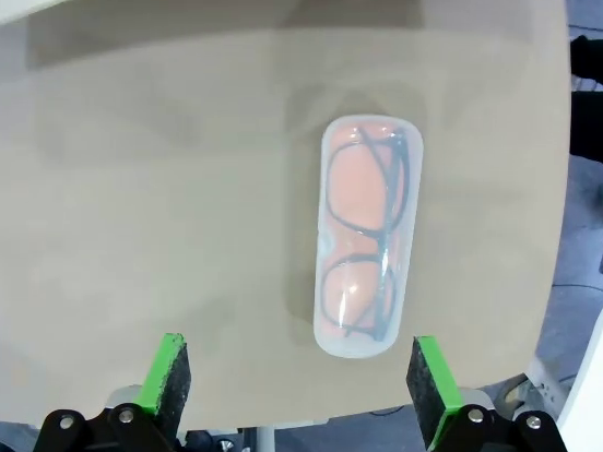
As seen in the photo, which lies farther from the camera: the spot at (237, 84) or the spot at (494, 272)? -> spot at (494, 272)
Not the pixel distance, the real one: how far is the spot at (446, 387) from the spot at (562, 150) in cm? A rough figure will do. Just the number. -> 25
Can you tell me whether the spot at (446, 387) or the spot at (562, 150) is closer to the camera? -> spot at (446, 387)
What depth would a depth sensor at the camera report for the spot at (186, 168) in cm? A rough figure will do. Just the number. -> 24
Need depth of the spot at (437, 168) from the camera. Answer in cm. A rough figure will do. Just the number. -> 25
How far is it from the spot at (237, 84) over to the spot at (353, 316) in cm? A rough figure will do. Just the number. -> 18
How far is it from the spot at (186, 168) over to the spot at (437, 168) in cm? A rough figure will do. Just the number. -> 17
